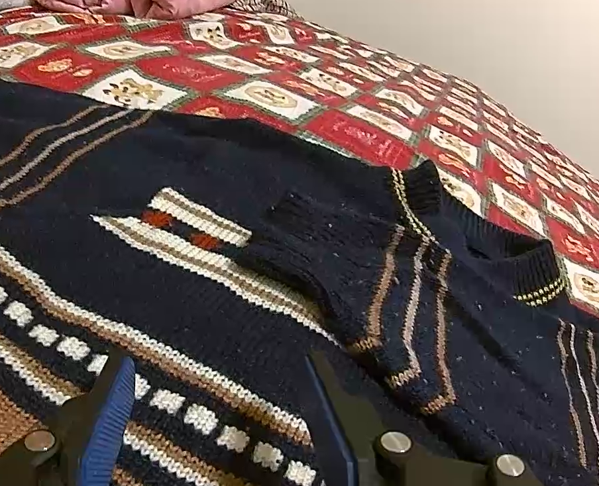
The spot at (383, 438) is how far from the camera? 7.5 cm
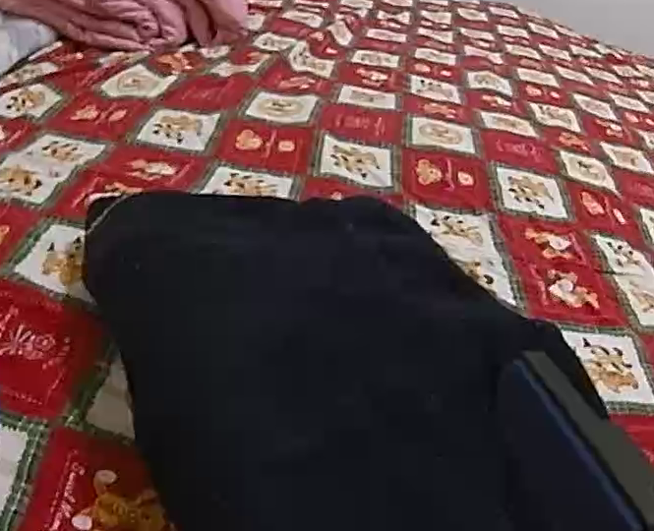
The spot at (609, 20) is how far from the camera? 212.0 cm
